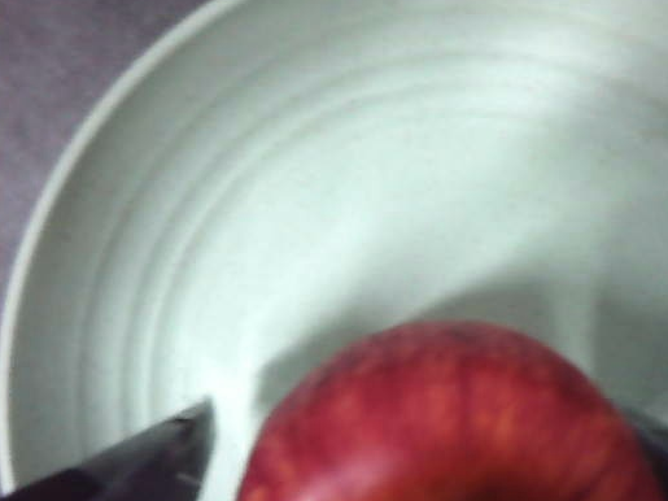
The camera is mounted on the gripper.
Input: left or right: which way does the plate near (583, 169) go to reach the apple near (448, 447)?
Output: left
Input: Relative to the plate near (583, 169), is the apple near (448, 447) farther from or closer to the camera?
Output: closer
Input: Does the apple near (448, 447) need to move down or up in the image so that it reaches the plate near (583, 169)?
Output: up
